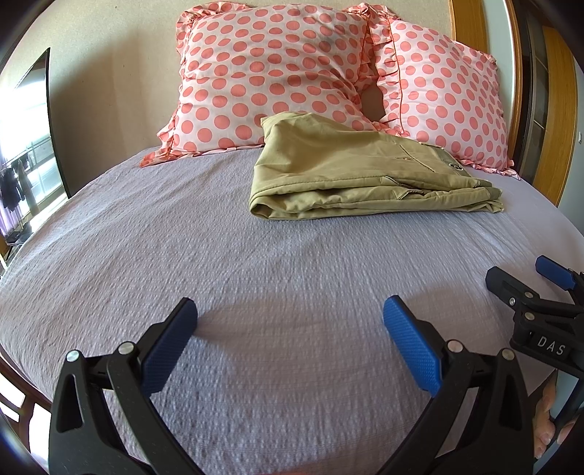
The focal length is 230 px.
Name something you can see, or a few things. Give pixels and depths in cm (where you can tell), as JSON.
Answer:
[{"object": "beige wall", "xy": [109, 91]}, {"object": "bed", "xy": [182, 255], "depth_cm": 14.9}]

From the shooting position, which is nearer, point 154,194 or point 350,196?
point 350,196

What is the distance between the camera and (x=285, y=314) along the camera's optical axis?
0.114 metres

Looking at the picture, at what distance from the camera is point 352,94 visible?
43.1 centimetres

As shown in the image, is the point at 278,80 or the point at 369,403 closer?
the point at 369,403

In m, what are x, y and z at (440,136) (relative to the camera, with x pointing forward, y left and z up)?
(0.360, -0.315, 0.216)

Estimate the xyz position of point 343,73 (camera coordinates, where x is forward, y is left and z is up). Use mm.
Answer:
(389, -114, 367)

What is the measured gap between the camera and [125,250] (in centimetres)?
15.1

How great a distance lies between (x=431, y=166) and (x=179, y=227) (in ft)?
1.044

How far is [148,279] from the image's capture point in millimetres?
128

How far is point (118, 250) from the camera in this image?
0.496 feet

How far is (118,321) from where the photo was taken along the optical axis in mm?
99

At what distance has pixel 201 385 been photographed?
80 mm

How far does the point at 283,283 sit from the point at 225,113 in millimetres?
349

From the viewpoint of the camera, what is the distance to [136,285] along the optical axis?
0.402 ft

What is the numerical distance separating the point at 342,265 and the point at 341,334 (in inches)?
2.04

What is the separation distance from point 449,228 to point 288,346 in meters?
0.186

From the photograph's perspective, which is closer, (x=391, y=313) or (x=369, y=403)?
(x=369, y=403)
